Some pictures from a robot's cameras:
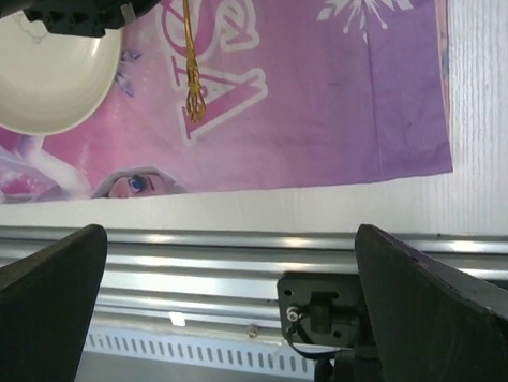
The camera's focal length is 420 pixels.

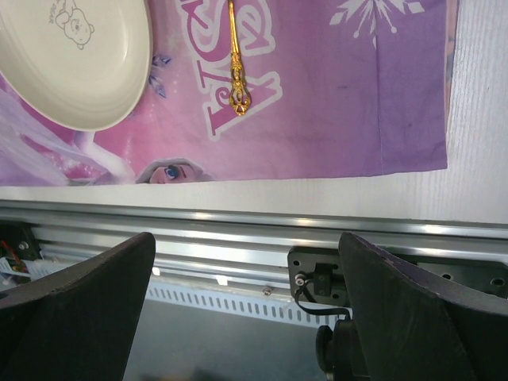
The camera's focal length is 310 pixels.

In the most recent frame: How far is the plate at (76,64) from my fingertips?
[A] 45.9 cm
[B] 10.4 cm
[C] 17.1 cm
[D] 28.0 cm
D
